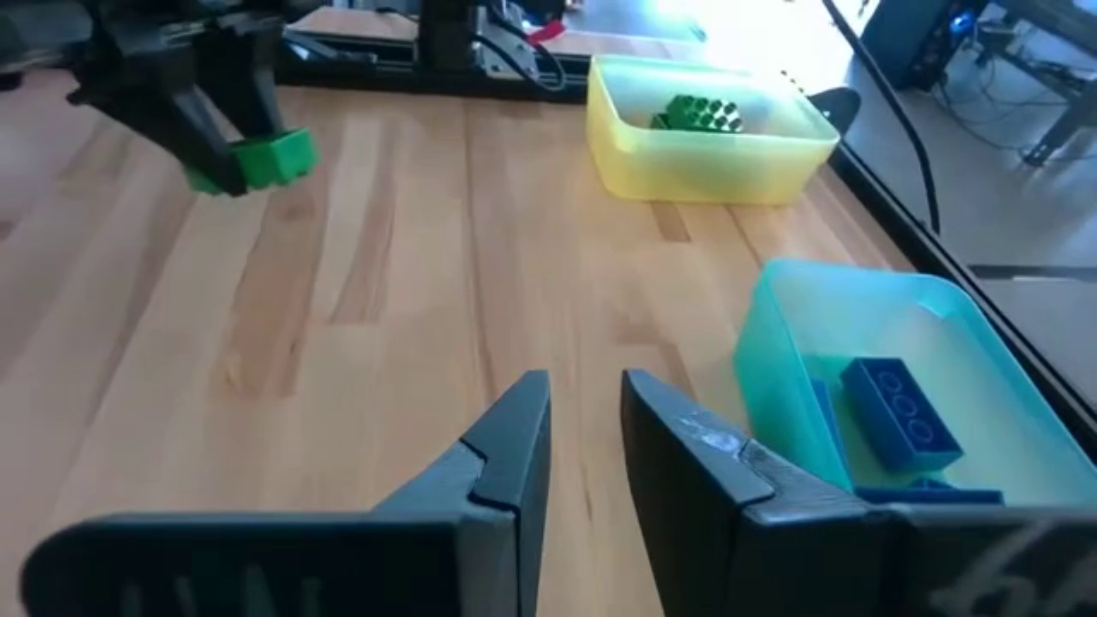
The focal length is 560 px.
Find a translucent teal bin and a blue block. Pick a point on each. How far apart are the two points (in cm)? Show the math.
Translucent teal bin: at (835, 314), depth ≈ 33.5 cm
Blue block: at (909, 436), depth ≈ 29.5 cm
Offset in the image plane ≈ 6.7 cm
Depth offset = 33.5 - 29.5 = 4.0 cm
Total distance = √(offset in the image plane² + depth offset²) = √(6.7² + 4.0²) = 7.8 cm
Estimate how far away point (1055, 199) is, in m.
2.430
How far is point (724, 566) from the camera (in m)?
0.064
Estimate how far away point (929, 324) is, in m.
0.331
